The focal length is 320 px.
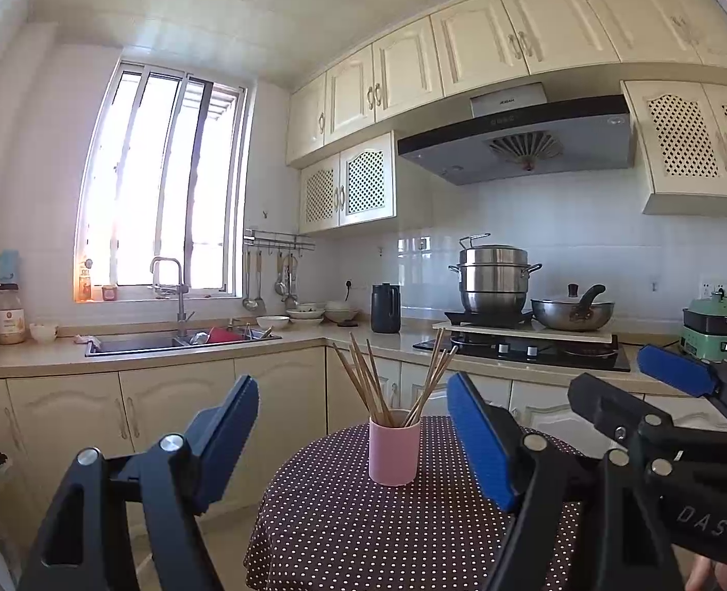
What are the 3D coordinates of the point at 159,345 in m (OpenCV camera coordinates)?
(-0.909, 0.225, 1.201)

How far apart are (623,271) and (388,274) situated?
4.301 ft

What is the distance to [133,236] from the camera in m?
1.30

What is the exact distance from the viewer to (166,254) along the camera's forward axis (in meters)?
1.44

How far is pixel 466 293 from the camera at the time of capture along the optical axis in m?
1.15

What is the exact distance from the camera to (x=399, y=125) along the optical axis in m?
1.34

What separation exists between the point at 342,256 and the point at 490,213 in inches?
41.63

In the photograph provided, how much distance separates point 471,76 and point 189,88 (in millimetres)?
1601

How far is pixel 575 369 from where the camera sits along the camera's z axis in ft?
2.42

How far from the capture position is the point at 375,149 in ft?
4.91

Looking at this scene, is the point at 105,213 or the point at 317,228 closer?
the point at 105,213

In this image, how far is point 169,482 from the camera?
0.192 ft

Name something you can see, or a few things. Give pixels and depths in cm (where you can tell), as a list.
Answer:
- dark polka-dot cloth (375, 544): 30.8 cm
- green appliance (717, 331)
- pink cup (394, 454): 44.4 cm
- black kettle (385, 308): 148.5 cm
- sink (179, 341)
- L-shaped kitchen counter (40, 356)

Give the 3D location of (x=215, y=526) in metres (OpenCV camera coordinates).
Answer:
(-0.593, 0.946, 0.936)

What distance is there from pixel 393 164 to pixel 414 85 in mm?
401

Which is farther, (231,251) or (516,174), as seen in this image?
(231,251)

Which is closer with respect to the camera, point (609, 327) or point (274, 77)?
point (609, 327)

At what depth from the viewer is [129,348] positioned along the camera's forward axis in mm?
1093
